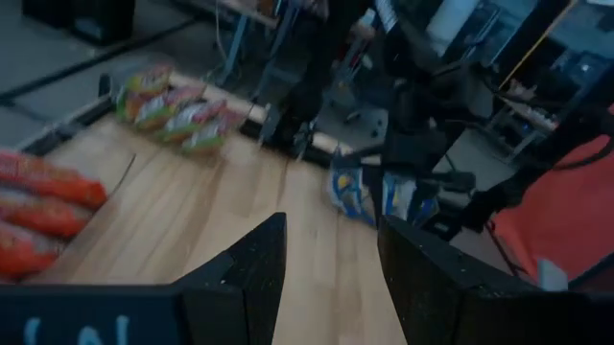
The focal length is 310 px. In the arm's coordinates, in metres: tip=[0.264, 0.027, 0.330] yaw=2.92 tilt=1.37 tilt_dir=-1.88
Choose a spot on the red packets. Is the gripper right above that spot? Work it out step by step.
Red packets: pixel (43, 213)
Spot straight below the gripper: below the picture
Offset right in the picture ≈ -0.220 m
Offset up in the picture ≈ 0.175 m
Picture right, in the arm's axes = (cos(yaw), sin(yaw)) = (cos(2.92), sin(2.92)) = (-0.976, 0.220)
Picture up, in the arm's axes = (-sin(yaw), cos(yaw)) = (-0.220, -0.976)
Move = offset right × picture right + offset up × picture up = -0.220 × (-0.976, 0.220) + 0.175 × (-0.220, -0.976) = (0.176, -0.219) m
Goal = tip + move = (0.264, 0.027) + (0.176, -0.219) = (0.440, -0.192) m
Length of the move = √(0.176² + (-0.219)²) = 0.281 m
Lined up (within 0.02 m)? 0.281 ≥ 0.02, so no
